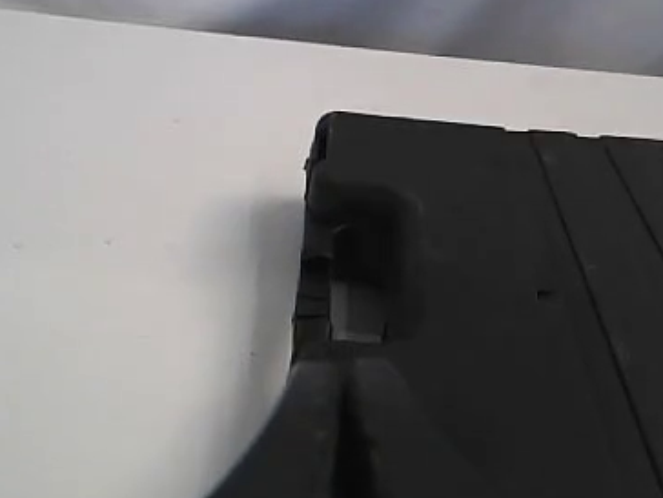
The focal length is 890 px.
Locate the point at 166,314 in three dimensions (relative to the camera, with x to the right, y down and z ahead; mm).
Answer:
(-75, 30, 412)

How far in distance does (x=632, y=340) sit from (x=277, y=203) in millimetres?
225

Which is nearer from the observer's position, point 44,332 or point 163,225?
point 44,332

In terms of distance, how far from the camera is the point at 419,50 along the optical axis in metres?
0.901

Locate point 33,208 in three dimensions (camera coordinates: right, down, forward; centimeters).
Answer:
(-15.6, -2.1, 47.2)

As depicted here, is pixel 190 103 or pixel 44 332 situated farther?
pixel 190 103

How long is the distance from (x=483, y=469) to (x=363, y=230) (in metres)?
0.157

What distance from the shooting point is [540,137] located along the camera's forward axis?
17.97 inches

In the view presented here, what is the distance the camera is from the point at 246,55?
0.655 meters

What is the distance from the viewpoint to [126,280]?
431 millimetres

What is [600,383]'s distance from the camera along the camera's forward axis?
30.9cm

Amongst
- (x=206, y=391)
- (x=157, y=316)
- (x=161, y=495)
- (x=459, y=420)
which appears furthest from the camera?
(x=157, y=316)

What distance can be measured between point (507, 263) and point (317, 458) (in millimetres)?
283

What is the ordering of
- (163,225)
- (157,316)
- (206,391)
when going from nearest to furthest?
(206,391) → (157,316) → (163,225)

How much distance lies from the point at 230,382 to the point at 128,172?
0.179 metres

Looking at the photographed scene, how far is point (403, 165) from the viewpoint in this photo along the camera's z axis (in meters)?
0.421

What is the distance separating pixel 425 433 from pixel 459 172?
33.2cm

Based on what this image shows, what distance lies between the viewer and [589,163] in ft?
1.441

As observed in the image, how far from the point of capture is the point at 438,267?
35.6 cm

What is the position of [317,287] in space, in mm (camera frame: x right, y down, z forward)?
(-6, 16, 377)

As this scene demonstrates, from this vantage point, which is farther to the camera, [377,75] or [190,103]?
[377,75]

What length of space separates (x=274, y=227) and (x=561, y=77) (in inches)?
11.96

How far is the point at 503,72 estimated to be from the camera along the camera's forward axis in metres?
0.669
